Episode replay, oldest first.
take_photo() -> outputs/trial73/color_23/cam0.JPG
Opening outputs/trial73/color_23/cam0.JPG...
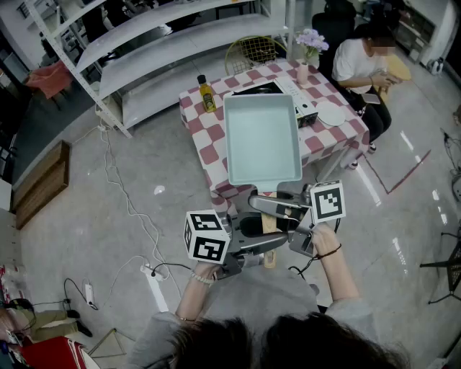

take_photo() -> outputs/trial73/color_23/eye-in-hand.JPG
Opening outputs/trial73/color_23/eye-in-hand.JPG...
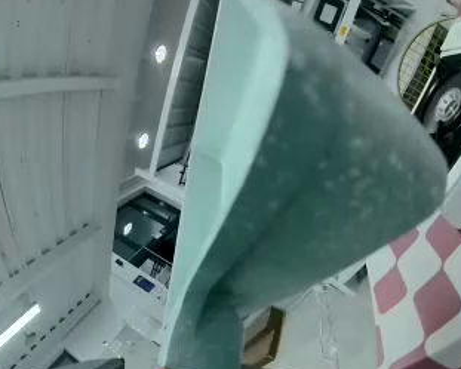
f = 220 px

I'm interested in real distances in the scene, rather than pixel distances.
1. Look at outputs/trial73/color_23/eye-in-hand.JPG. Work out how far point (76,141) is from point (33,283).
roughly 5.7 feet
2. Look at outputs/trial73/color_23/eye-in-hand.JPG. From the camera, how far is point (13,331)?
I'd say 4.3 feet.
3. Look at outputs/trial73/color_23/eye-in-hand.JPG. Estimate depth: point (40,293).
Maybe 6.5 feet.
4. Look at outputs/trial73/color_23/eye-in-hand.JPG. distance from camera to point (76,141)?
Somewhere near 6.6 feet.
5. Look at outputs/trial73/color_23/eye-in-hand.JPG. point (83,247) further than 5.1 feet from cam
Yes
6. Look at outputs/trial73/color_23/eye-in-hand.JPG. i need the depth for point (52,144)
5.7 feet from the camera.
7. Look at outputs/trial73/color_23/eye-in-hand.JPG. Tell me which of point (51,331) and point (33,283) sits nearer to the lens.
Going with point (33,283).
